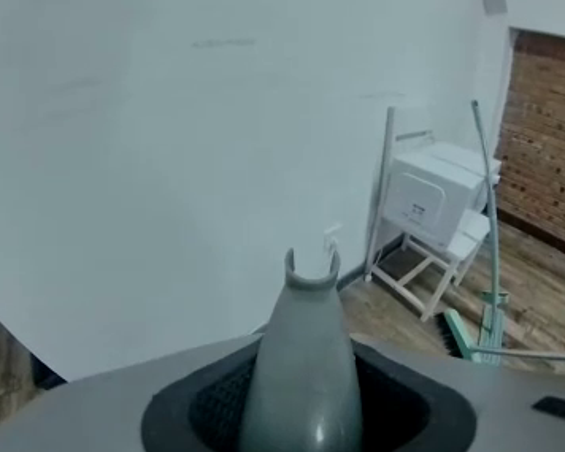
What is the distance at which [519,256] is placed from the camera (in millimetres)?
1190

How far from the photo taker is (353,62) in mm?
601

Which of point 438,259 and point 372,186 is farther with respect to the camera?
point 438,259

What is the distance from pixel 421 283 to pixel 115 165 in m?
1.373

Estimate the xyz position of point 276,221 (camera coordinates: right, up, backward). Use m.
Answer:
(-0.017, 0.014, -0.728)

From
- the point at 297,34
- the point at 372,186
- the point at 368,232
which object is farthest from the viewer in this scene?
the point at 368,232

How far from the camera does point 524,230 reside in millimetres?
1366

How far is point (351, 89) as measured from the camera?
0.646 m

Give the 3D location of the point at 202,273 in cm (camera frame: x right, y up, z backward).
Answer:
(-22.6, -13.4, -65.9)

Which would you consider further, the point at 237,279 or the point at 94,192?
the point at 237,279

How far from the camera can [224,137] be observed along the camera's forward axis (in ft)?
1.699

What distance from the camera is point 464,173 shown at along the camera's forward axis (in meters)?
0.662

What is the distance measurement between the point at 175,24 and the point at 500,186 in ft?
7.218

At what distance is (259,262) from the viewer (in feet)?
2.526

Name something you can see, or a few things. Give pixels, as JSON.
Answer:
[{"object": "gray handle", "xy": [303, 370]}]

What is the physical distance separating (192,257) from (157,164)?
0.262m

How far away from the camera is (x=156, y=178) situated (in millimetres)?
475

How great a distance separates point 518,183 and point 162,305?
2.278 m
